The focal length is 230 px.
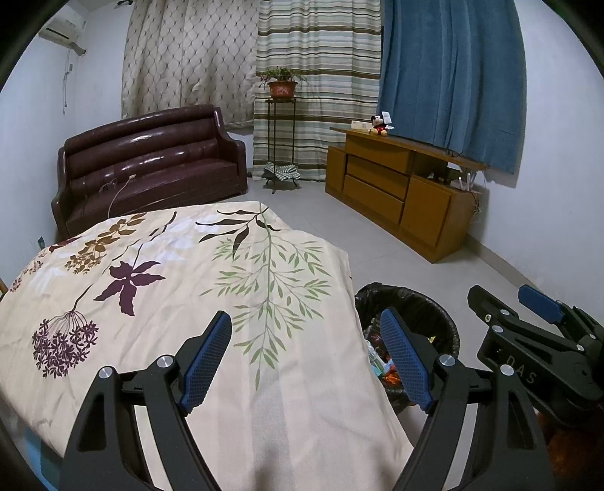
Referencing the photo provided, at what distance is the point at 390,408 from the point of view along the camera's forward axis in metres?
0.21

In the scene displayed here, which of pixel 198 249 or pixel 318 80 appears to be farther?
pixel 318 80

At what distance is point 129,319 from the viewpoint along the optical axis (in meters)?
0.23

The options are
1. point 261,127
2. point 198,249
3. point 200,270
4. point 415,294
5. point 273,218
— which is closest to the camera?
point 200,270

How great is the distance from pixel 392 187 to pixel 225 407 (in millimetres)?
1618

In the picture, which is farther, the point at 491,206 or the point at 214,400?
the point at 491,206

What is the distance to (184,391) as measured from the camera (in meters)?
0.06

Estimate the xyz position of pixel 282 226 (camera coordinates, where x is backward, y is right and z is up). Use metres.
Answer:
(-0.512, -0.050, 0.062)

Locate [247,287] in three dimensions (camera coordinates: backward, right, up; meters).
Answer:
(-0.302, -0.078, -0.044)

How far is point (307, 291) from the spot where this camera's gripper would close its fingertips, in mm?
166

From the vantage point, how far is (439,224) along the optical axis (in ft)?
4.04

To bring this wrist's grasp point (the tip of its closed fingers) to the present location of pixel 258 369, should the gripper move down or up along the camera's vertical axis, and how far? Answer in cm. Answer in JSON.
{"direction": "down", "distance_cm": 7.8}

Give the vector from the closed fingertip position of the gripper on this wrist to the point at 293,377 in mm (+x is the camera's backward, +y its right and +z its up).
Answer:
(-69, -11, -82)

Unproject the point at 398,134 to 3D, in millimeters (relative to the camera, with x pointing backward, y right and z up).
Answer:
(-1770, 837, 1081)

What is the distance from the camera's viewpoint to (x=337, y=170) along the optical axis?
2.01 m

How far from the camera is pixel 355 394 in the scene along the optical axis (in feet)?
0.61

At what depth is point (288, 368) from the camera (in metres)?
0.21

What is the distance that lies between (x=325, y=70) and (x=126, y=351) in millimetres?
2638

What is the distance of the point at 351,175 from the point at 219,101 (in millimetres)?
1747

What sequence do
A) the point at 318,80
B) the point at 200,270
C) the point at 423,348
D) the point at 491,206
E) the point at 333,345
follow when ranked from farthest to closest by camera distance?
the point at 318,80
the point at 491,206
the point at 200,270
the point at 333,345
the point at 423,348

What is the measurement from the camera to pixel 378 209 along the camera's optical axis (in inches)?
66.48

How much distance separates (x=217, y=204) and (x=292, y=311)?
41.3cm

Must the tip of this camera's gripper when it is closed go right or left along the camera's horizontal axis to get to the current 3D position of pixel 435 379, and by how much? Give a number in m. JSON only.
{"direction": "right", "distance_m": 0.046}

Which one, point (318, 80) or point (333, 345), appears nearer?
point (333, 345)

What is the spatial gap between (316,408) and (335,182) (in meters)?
2.10

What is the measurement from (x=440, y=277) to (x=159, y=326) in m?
1.44

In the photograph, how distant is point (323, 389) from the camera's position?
0.623 feet
